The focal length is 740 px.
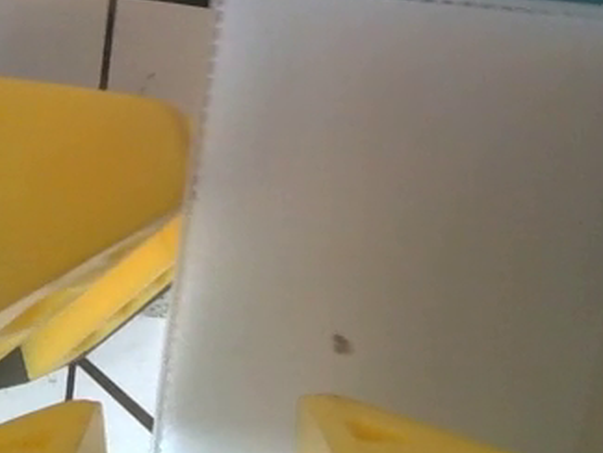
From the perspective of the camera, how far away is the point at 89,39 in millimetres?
183

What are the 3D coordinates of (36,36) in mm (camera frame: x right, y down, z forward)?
(-78, -56, 203)

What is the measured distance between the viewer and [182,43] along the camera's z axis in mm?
157

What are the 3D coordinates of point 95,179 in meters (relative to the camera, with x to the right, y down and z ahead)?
(-0.026, -0.006, 0.091)

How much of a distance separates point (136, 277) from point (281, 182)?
53mm

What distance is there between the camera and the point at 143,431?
0.18 metres

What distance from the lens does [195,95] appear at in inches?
6.13

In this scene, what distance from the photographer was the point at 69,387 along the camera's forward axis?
8.00 inches

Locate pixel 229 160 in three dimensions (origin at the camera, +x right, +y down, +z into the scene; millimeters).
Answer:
(-10, -9, 98)

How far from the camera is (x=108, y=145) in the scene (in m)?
0.09

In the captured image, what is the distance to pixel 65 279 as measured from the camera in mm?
91

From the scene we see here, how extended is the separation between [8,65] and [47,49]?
27mm

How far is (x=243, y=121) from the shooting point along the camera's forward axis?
96 millimetres

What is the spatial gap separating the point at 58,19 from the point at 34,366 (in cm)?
10.0

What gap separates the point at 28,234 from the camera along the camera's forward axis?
84 mm

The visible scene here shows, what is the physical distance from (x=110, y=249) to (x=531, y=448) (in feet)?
0.19
